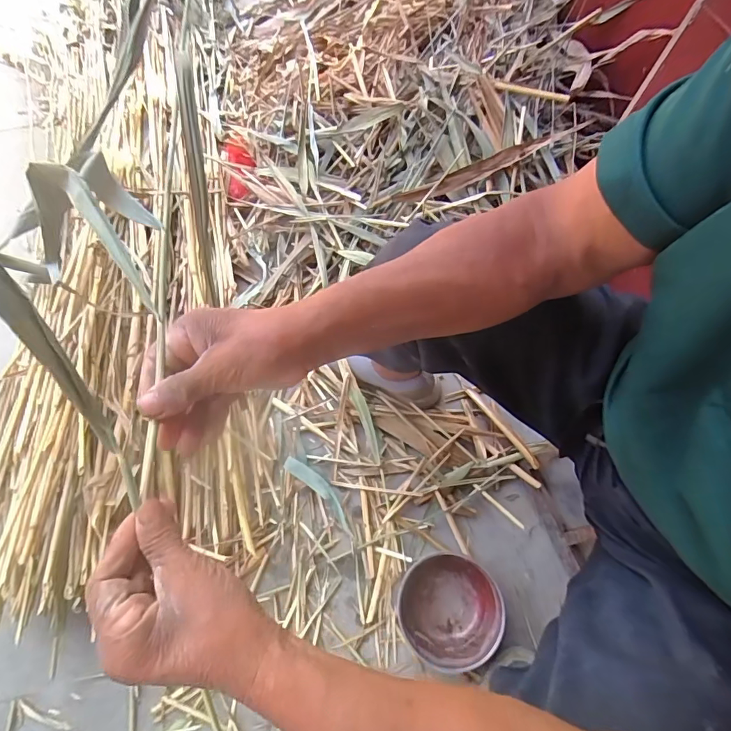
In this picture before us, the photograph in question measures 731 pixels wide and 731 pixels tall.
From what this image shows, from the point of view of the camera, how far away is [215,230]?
1016 mm

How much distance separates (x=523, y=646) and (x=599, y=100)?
98.9 centimetres

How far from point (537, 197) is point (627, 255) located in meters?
0.084

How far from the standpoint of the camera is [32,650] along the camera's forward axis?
733 millimetres

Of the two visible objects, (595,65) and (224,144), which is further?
(224,144)

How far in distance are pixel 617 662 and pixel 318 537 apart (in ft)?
1.719

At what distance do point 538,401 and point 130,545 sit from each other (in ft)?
1.377

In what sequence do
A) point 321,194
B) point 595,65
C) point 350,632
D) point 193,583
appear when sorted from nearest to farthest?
point 193,583, point 350,632, point 595,65, point 321,194

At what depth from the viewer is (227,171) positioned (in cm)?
105.8

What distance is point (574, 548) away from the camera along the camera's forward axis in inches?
29.12

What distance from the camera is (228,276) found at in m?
0.960

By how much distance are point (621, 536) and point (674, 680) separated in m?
0.139

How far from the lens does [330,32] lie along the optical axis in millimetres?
1186

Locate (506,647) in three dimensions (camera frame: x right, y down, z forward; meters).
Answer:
(0.225, 0.451, 0.706)

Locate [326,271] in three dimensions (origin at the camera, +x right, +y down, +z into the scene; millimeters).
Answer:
(-82, -199, 936)

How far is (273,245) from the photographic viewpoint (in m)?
1.022

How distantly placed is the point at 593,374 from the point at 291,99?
0.982 m

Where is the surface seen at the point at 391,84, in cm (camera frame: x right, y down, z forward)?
(5.8, -62.5, 98.3)

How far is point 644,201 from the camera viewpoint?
0.898 ft

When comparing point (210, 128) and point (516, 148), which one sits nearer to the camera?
point (516, 148)

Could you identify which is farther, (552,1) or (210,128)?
(210,128)

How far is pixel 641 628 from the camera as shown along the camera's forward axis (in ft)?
1.244

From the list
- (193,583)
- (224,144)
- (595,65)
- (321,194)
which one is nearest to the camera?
(193,583)
